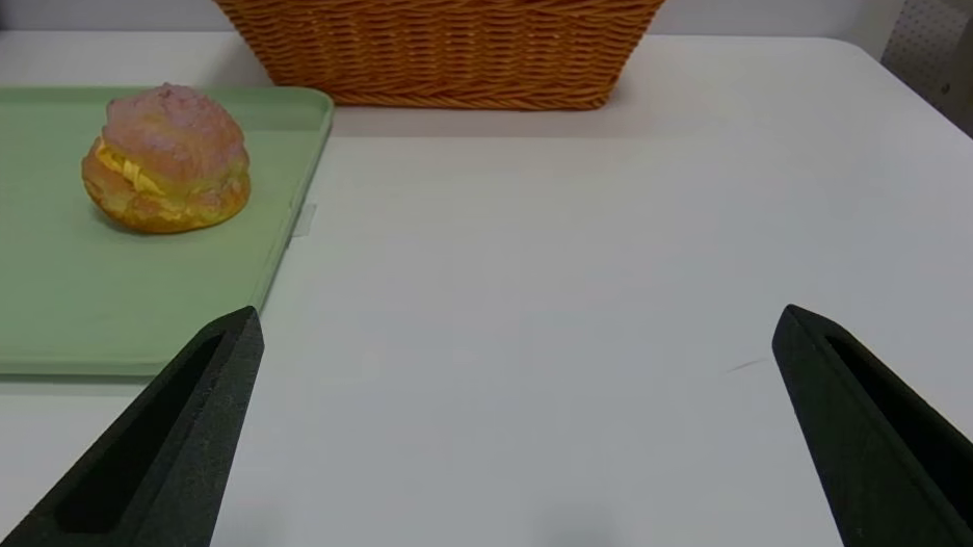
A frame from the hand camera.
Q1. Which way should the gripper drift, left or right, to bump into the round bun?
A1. left

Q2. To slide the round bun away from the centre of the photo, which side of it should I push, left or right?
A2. right

